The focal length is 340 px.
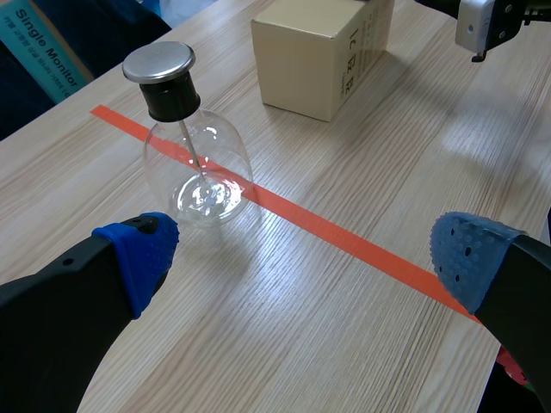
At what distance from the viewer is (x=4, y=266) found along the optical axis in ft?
1.080

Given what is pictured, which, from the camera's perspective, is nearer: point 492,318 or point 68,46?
point 492,318

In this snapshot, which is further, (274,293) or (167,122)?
(274,293)

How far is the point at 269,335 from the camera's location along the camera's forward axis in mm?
266

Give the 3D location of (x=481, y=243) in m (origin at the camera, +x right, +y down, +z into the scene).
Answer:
(0.053, 0.008, 0.088)

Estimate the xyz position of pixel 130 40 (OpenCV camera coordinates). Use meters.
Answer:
(-0.268, -0.315, 0.609)

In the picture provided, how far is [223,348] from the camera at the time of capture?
26.4 centimetres

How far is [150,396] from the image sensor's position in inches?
9.84

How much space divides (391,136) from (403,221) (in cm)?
11.4

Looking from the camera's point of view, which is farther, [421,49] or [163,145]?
[421,49]

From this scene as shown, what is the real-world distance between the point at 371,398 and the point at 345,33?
1.065ft

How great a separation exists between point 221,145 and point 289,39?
146 mm

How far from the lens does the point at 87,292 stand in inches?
3.00

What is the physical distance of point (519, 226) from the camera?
297 mm

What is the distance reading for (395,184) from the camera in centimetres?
33.8

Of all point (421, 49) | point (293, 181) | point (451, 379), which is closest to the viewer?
point (451, 379)

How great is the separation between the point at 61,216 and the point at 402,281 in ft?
1.142

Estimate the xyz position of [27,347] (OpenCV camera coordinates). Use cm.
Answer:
(-4.7, 2.5, 6.3)

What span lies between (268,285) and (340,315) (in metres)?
0.065

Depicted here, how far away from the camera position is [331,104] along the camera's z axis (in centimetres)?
37.8

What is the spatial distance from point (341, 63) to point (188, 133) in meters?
0.190

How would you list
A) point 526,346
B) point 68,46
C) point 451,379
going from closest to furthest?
point 526,346 → point 451,379 → point 68,46

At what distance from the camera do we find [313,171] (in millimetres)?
358
